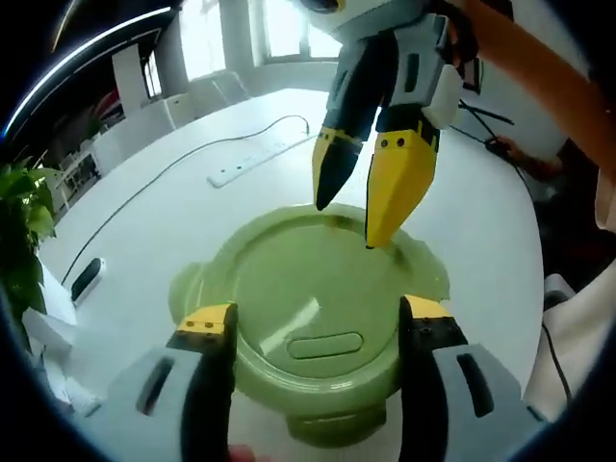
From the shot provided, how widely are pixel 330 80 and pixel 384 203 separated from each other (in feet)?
5.176

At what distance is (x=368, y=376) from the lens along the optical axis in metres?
0.085

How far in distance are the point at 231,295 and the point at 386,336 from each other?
10.4 cm

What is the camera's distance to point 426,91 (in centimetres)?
6.2

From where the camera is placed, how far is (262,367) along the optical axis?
3.58 inches

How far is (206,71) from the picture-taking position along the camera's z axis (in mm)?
1989

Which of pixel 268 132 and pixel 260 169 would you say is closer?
pixel 260 169

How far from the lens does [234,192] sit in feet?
1.046

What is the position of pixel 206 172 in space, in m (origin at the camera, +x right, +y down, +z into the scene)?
(-0.222, -0.098, 0.373)

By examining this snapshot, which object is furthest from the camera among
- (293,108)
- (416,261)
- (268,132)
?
(293,108)

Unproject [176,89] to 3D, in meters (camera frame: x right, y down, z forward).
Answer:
(-2.725, -2.604, 2.731)

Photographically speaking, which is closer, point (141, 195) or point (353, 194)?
point (353, 194)

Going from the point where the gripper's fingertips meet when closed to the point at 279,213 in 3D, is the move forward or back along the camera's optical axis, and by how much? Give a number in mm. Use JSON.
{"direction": "forward", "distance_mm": 50}

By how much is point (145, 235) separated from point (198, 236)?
122mm

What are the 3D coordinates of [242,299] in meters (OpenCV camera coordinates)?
(-0.048, 0.053, 0.123)

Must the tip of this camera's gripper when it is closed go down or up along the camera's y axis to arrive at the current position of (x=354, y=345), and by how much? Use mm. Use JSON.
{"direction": "down", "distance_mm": 23}

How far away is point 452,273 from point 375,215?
18.8cm

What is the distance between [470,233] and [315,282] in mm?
255

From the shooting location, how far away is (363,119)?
12.4cm

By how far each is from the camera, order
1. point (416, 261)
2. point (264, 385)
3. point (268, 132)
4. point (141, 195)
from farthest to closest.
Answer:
point (268, 132), point (141, 195), point (416, 261), point (264, 385)

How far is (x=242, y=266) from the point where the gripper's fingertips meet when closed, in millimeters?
56

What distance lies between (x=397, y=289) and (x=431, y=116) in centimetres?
10.8

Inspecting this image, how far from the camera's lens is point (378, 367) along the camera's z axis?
3.48 inches

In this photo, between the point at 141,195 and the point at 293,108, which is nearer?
the point at 141,195

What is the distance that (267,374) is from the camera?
8.7 cm

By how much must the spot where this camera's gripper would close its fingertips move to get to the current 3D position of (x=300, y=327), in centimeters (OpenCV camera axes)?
(-0.5, 1.5, -1.2)

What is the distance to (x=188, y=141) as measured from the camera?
53.2cm
